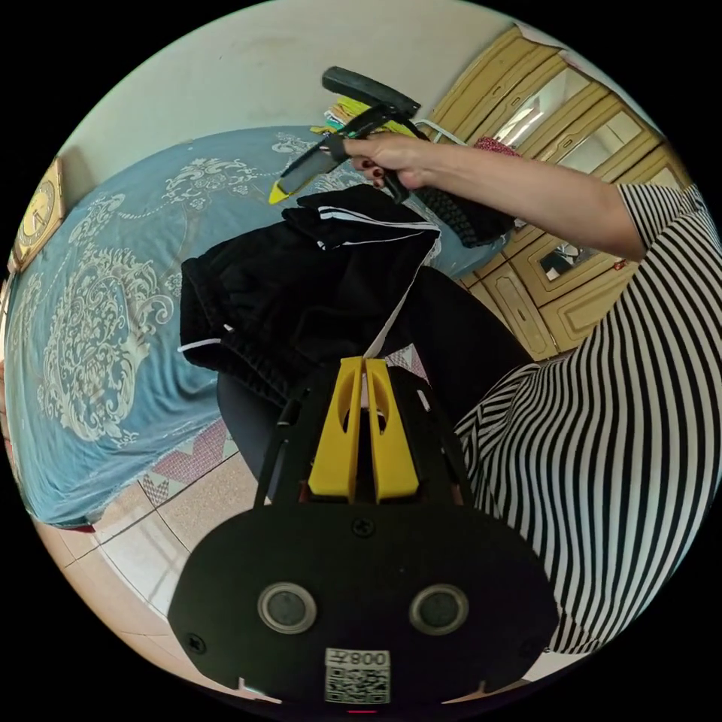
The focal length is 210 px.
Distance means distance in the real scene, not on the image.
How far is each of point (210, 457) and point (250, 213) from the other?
114.3 cm

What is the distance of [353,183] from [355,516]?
1.073 metres

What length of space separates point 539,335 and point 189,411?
2.651 meters

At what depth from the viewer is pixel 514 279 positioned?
1642mm

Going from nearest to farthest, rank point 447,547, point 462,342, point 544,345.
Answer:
point 447,547 < point 462,342 < point 544,345

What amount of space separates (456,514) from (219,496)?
133.4 centimetres

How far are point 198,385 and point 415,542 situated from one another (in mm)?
525

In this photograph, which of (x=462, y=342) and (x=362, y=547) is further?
(x=462, y=342)

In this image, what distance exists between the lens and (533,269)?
143.2cm

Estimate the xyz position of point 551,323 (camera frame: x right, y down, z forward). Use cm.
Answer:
(184.4, -43.4, 156.8)

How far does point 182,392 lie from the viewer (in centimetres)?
36.2

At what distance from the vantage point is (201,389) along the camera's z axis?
1.331 ft

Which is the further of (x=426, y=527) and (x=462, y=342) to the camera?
(x=462, y=342)

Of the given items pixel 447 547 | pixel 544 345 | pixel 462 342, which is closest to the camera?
pixel 447 547

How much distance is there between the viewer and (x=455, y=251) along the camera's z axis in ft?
2.810

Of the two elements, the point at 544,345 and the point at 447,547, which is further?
the point at 544,345

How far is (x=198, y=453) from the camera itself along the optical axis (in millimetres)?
873

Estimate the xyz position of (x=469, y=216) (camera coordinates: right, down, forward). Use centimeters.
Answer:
(50.1, -71.7, 78.2)

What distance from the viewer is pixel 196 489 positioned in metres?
0.818

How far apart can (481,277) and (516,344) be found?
6.126ft

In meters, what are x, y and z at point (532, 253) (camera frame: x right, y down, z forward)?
(1.481, -1.001, 1.341)

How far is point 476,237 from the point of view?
2.696 ft

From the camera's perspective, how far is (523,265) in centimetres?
148.2
